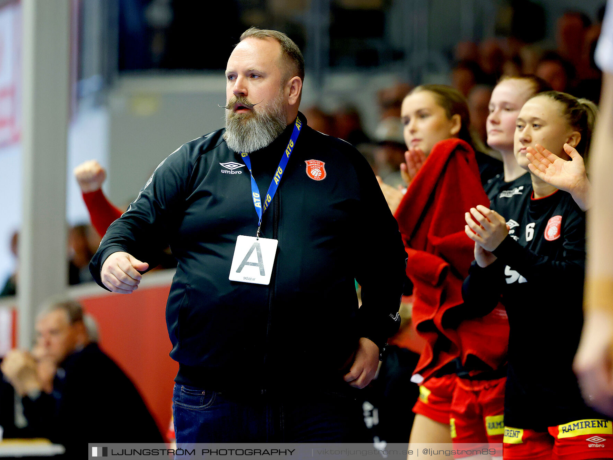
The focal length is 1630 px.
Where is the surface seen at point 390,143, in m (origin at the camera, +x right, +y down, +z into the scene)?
(0.65, -0.67, 12.56)

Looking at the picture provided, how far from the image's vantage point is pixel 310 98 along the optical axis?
1852cm

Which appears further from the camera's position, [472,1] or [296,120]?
[472,1]

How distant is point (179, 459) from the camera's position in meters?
5.10

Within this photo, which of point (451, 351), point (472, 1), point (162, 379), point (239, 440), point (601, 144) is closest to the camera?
point (601, 144)

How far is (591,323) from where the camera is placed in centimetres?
223

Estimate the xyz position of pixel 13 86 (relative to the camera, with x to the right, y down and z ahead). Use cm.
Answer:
(-409, -200, 2274)

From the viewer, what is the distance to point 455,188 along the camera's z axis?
6.31m

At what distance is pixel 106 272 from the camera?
4.62 metres

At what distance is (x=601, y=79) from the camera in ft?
31.0

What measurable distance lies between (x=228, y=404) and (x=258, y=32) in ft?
4.29

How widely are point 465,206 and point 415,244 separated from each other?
32cm

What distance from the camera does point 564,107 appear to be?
226 inches

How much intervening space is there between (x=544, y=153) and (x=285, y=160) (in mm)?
843

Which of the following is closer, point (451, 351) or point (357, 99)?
point (451, 351)

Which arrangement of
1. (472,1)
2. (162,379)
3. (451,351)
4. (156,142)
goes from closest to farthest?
(451,351) → (162,379) → (472,1) → (156,142)

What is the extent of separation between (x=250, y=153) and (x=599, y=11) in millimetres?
6750

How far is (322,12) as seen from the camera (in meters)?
17.7

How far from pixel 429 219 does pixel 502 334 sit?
1.79 ft

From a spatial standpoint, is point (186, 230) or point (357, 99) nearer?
point (186, 230)

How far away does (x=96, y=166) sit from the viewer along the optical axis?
21.7ft

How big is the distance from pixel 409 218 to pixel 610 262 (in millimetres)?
4231

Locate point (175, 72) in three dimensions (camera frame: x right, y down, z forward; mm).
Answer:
(-1618, -1951, 20146)
